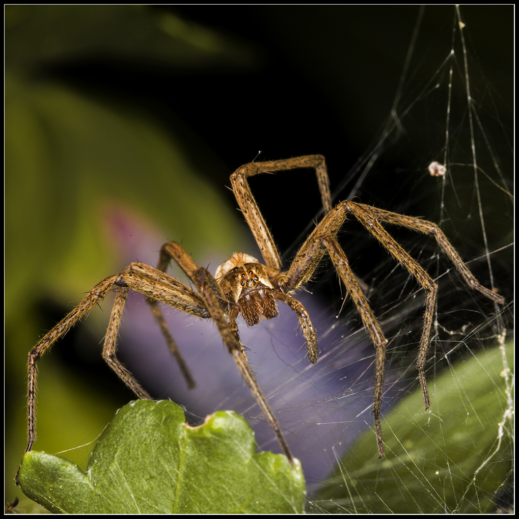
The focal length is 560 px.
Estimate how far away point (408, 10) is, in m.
0.047
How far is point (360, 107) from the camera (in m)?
0.052
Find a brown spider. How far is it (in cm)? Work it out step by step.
Location: (262, 290)
Edge pixels: (33, 348), (451, 249)
Span in pixels = √((451 − 33)² + (348 − 249)²) = 430 px
Actual span ≈ 3.1 cm
Distance from the camera = focal length × actual span / span in pixels = 560 × 3.1 / 430 = 4.0 cm
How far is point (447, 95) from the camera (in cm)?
5.1
